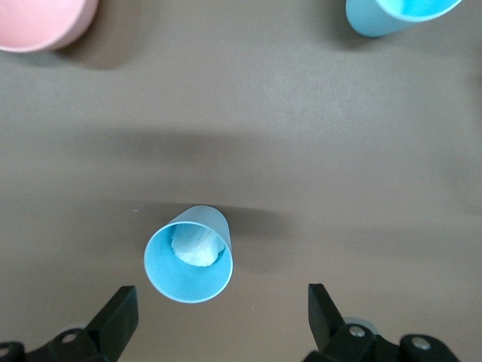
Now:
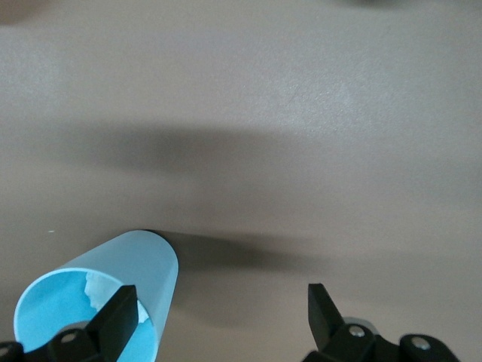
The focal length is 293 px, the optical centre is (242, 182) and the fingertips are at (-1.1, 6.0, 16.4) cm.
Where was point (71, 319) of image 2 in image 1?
[166, 263]
